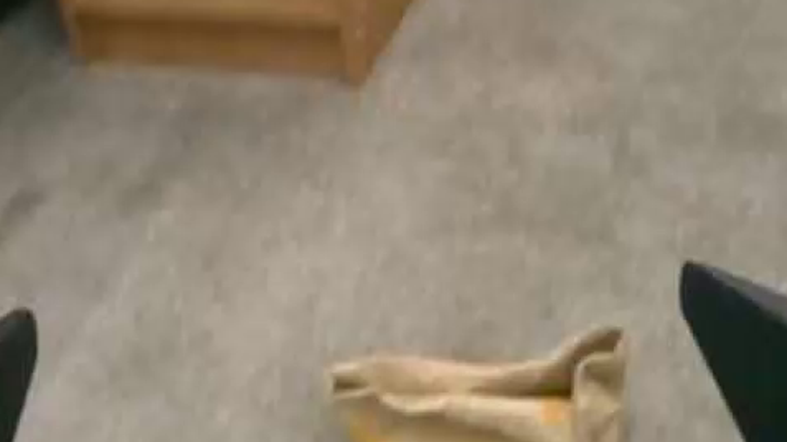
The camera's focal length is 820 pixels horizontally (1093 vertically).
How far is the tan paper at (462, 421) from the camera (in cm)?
51.1
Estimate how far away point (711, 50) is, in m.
0.806
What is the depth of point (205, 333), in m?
0.682
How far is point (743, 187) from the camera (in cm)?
66.8
